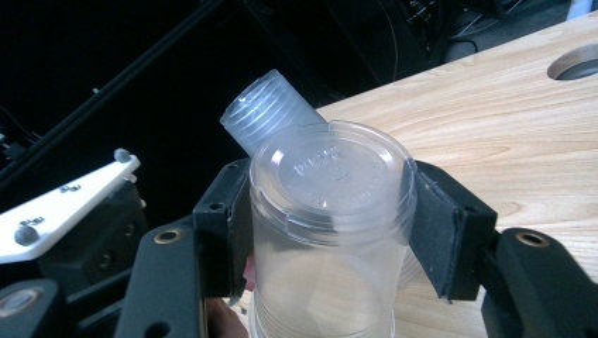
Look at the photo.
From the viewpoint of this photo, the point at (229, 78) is one thousand two hundred sixty-four millimetres away.
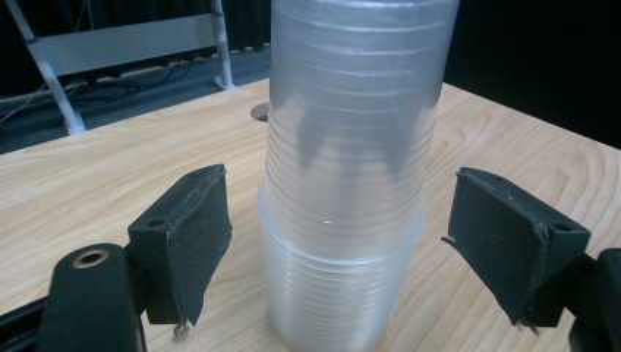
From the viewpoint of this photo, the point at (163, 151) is three hundred thirteen millimetres away.
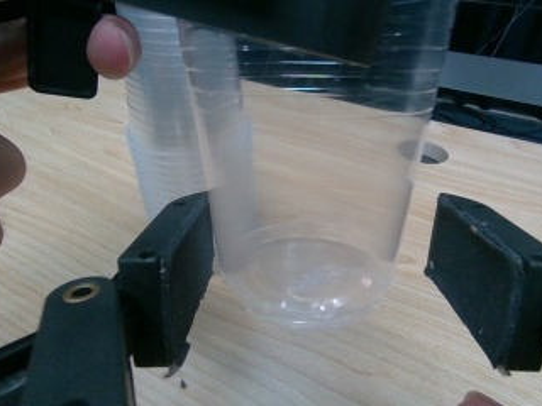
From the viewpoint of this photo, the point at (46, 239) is two hundred seventy-four millimetres away.
